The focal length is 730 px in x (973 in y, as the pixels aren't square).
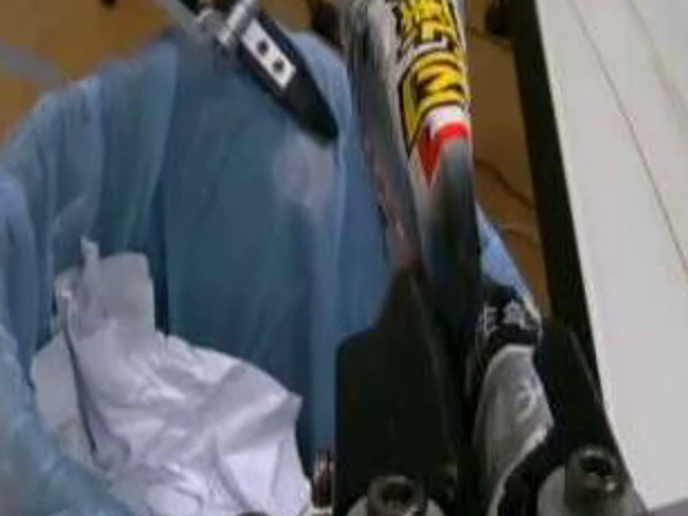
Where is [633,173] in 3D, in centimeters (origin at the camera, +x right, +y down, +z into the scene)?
(18.6, -4.1, 46.0)

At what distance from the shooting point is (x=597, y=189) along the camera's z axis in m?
0.434

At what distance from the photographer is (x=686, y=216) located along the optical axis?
46.5 cm

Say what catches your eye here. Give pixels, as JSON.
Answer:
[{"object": "bin", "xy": [101, 407]}, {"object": "wrapper", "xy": [413, 52]}]

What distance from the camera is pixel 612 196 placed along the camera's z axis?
0.438 meters

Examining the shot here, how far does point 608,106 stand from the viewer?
1.577 ft

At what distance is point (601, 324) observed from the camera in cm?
38.2

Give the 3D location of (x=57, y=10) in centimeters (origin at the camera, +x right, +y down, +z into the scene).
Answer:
(-50.2, -32.6, 128.9)

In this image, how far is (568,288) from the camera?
1.313 feet

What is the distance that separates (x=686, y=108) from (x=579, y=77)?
4.31 inches

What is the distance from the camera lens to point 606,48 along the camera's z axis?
514mm

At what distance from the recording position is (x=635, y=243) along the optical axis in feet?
1.405
